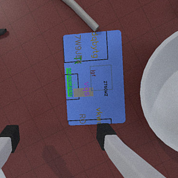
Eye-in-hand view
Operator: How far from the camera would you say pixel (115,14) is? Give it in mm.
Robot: 140
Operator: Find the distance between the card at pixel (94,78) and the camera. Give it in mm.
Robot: 137
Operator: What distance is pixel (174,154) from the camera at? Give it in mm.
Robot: 145
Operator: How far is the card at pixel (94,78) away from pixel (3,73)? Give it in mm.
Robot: 89
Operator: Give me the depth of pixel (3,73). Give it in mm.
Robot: 128
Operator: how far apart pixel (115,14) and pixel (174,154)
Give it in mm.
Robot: 140
